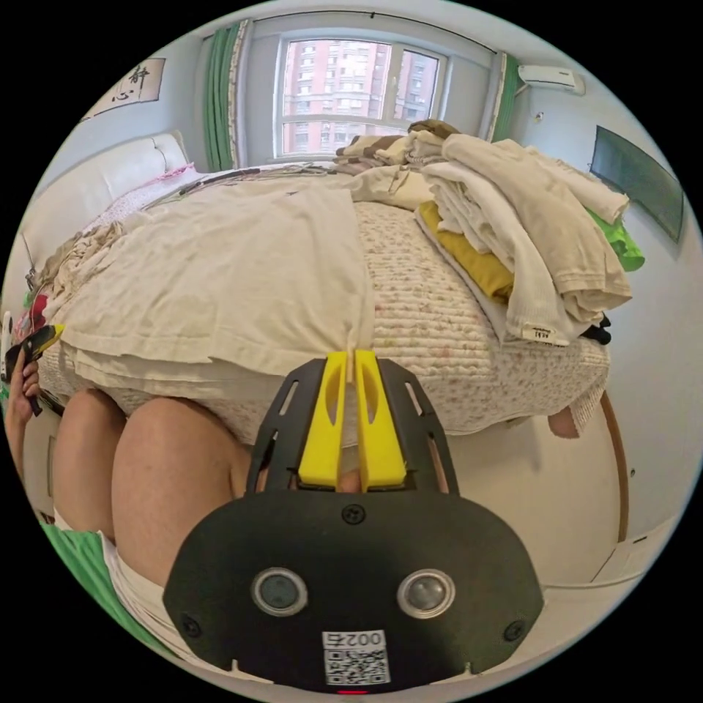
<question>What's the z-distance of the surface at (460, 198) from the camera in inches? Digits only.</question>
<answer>8.9</answer>
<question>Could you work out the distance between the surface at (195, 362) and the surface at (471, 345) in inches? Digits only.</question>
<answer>11.9</answer>
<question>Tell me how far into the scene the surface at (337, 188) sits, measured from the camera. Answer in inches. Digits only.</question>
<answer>17.1</answer>
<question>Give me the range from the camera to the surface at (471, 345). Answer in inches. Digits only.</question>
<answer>8.3</answer>
